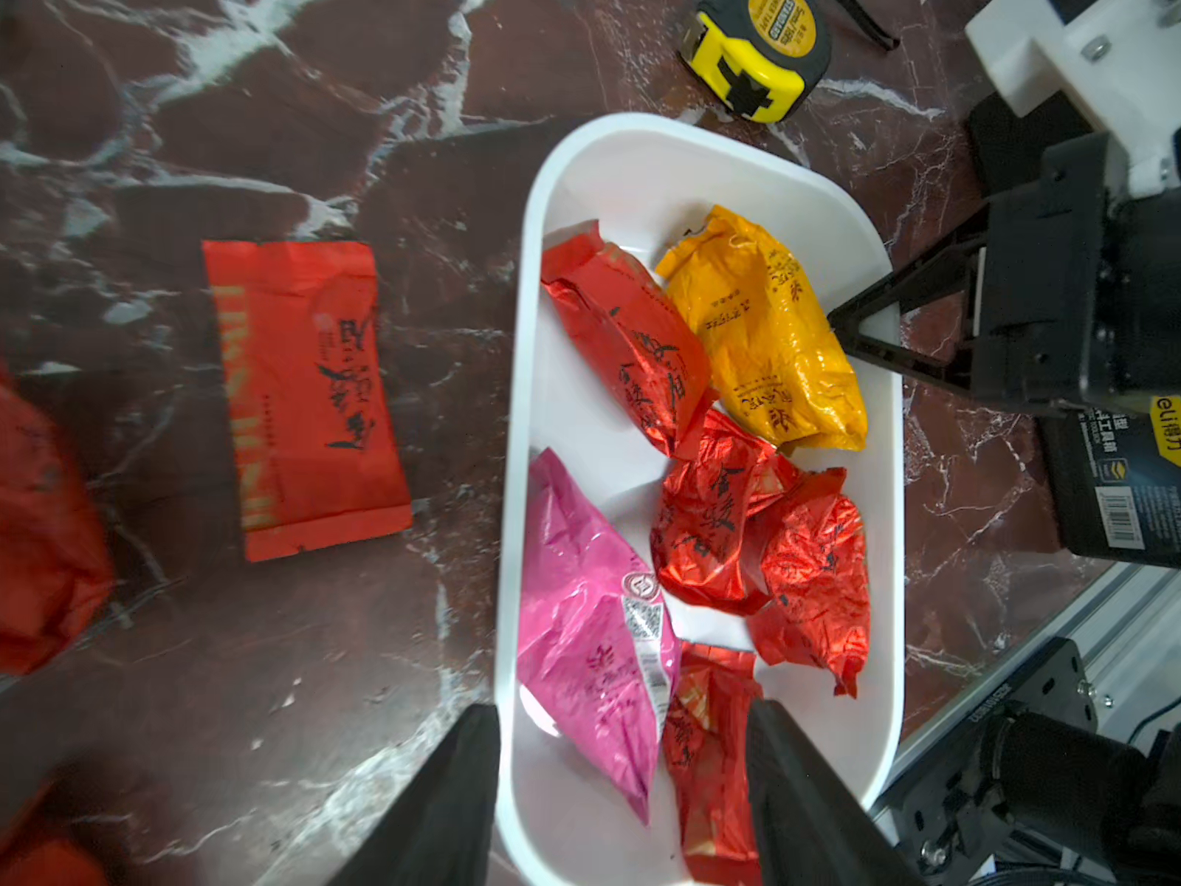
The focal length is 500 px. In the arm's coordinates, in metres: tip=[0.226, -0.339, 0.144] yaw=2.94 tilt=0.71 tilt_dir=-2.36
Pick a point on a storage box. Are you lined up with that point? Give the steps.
Storage box: at (680, 144)
Where the gripper would land if lowered vertically: (520, 626)
Offset right in the image ≈ 0.052 m
Offset up in the image ≈ 0.161 m
Image right, in the arm's axes = (cos(yaw), sin(yaw)) = (cos(2.94), sin(2.94)) = (-0.980, 0.200)
Image up, in the arm's axes = (-sin(yaw), cos(yaw)) = (-0.200, -0.980)
Move = offset right · image right + offset up · image up = 0.052 · (-0.980, 0.200) + 0.161 · (-0.200, -0.980) = (-0.083, -0.147) m
New position = tip + move = (0.226, -0.339) + (-0.083, -0.147) = (0.143, -0.486) m
Length of the move = √((-0.083)² + (-0.147)²) = 0.169 m
Lined up (within 0.02 m)? 0.169 ≥ 0.02, so no
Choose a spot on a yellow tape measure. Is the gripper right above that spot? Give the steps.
Yellow tape measure: at (759, 54)
Where the gripper would land if lowered vertically: (520, 626)
Offset right in the image ≈ 0.123 m
Offset up in the image ≈ 0.251 m
Image right, in the arm's axes = (cos(yaw), sin(yaw)) = (cos(2.94), sin(2.94)) = (-0.980, 0.200)
Image up, in the arm's axes = (-sin(yaw), cos(yaw)) = (-0.200, -0.980)
Move = offset right · image right + offset up · image up = 0.123 · (-0.980, 0.200) + 0.251 · (-0.200, -0.980) = (-0.171, -0.221) m
New position = tip + move = (0.226, -0.339) + (-0.171, -0.221) = (0.055, -0.560) m
Length of the move = √((-0.171)² + (-0.221)²) = 0.279 m
Lined up (within 0.02 m)? 0.279 ≥ 0.02, so no
